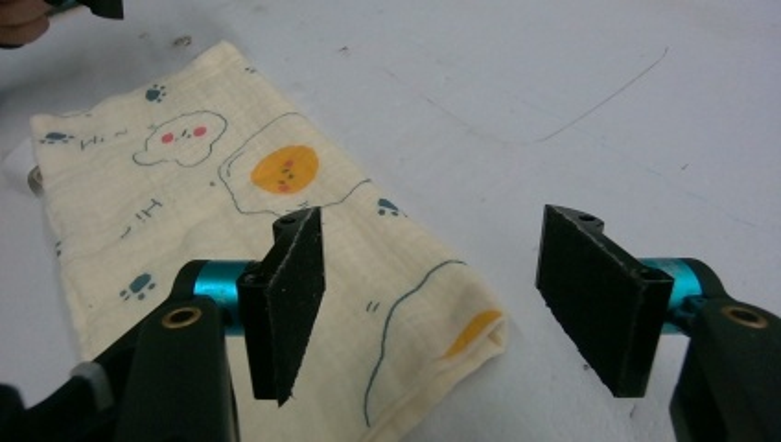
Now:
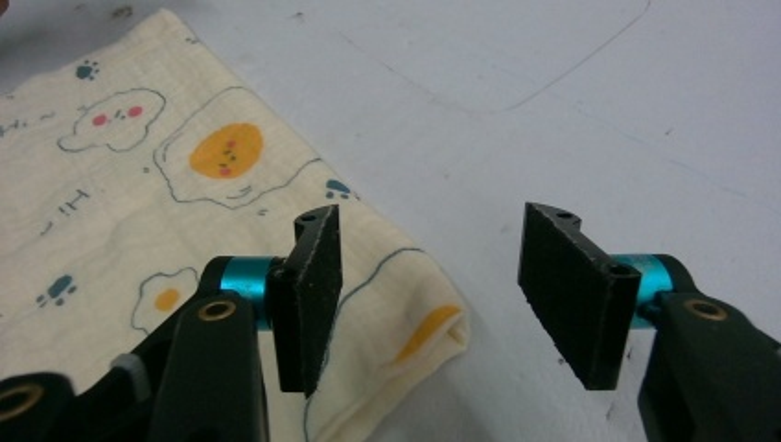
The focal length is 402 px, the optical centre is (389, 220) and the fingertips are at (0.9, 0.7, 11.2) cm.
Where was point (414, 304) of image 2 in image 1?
[460, 309]
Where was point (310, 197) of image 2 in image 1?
[363, 214]
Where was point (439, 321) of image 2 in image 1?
[483, 323]
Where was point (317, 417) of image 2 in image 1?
[376, 402]
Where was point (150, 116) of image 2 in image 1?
[213, 136]
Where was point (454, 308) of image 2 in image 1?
[496, 313]
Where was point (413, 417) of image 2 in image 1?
[458, 408]
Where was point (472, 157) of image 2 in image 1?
[506, 183]
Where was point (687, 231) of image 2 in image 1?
[703, 256]
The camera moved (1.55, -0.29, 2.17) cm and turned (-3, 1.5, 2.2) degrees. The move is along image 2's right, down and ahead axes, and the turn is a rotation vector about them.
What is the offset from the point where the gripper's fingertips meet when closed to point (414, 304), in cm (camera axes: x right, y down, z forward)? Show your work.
Match in image 1: (460, 309)
Lens distortion: small
Without the rotation = (460, 309) rotated by (3, -1.5, -2.2) degrees = (451, 284)
Disparity in x = 451 - 414 = 37 px
Pixels from centre = 451 - 389 = 62 px
Depth = (focal length * move right - pixels from centre * move ahead) / disparity = (402 * 1.55 - 62 * 2.17) / 37 = (623.1 - 134.54) / 37 = 488.56 / 37 = 13.2 cm
Right of the camera = (x - centre x) * depth / focal length = (414 - 389) * 13.2 / 402 = 0.8 cm
Down from the camera = (y - centre y) * depth / focal length = (304 - 220) * 13.2 / 402 = 2.8 cm
Offset = (right, down, depth) - fingertips = (0.8, 2.8, 13.2) - (0.9, 0.7, 11.2) = (-0.1, 2.1, 2.0) cm
Between the fingers? no
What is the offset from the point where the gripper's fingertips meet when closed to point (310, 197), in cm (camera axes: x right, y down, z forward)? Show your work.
Match in image 1: (363, 214)
Lens distortion: small
Without the rotation = (363, 214) rotated by (3, -1.5, -2.2) degrees = (352, 194)
Disparity in x = 352 - 310 = 42 px
Pixels from centre = 352 - 389 = -37 px
Depth = (focal length * move right - pixels from centre * move ahead) / disparity = (402 * 1.55 - (-37) * 2.17) / 42 = (623.1 - (-80.29)) / 42 = 703.39 / 42 = 16.7 cm
Right of the camera = (x - centre x) * depth / focal length = (310 - 389) * 16.7 / 402 = -3.3 cm
Down from the camera = (y - centre y) * depth / focal length = (197 - 220) * 16.7 / 402 = -1.0 cm
Offset = (right, down, depth) - fingertips = (-3.3, -1.0, 16.7) - (0.9, 0.7, 11.2) = (-4.2, -1.7, 5.5) cm
Between the fingers? no
